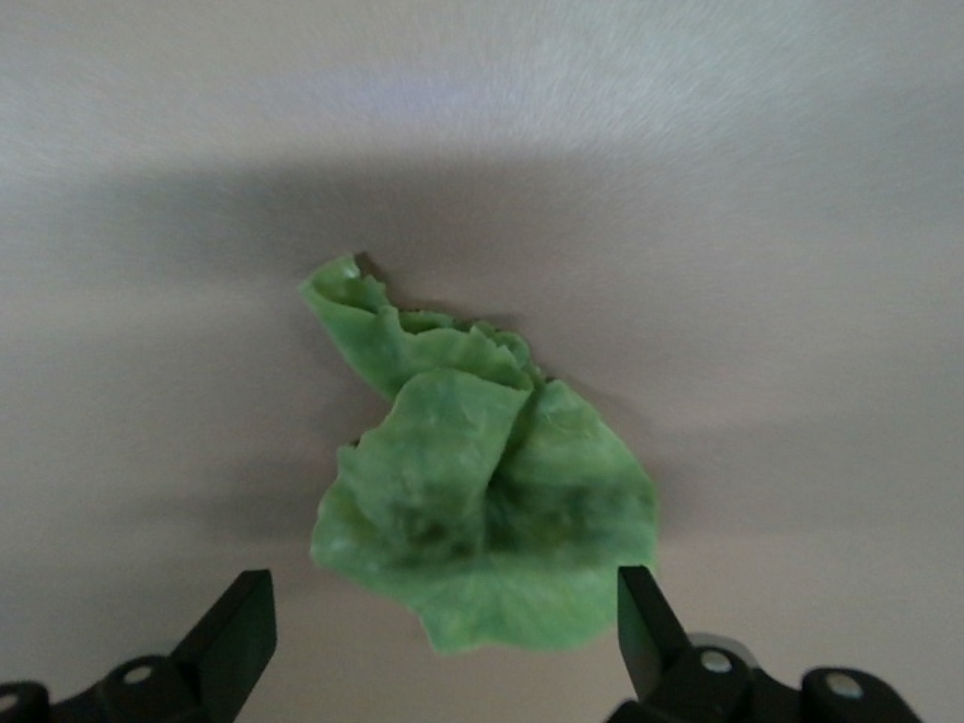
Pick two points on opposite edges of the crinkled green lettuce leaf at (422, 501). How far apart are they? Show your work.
Real size ≈ 7.8 cm
Edges: (363, 583), (529, 354)
Size in pixels = √((529 - 363)² + (583 - 354)²) = 283 px
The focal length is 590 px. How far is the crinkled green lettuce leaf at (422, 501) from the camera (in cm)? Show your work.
Depth = focal length · real size / size in pixels = 590 · 7.8 / 283 = 16.3 cm
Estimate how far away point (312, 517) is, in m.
0.18
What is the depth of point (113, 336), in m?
0.16
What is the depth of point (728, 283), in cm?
14.8
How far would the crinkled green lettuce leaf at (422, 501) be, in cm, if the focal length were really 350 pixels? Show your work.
Depth = focal length · real size / size in pixels = 350 · 7.8 / 283 = 9.6 cm
